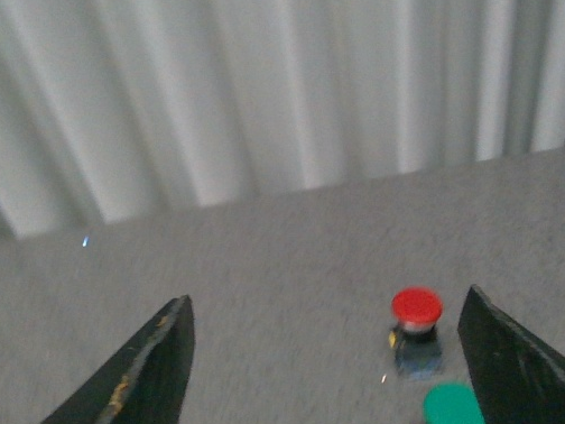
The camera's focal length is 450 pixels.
In this image, the depth of the red button near (416, 324) is roughly 335 mm.
The actual distance between the red button near (416, 324) and point (136, 49) is close to 469 mm.
The distance between the lens and point (275, 10) is 532 mm.
Out of point (211, 294) and point (331, 151), the one further from the camera is point (331, 151).
In this image, the depth of point (215, 247) is roughly 586 mm.
The z-distance from the camera to point (231, 138) is 631 mm.
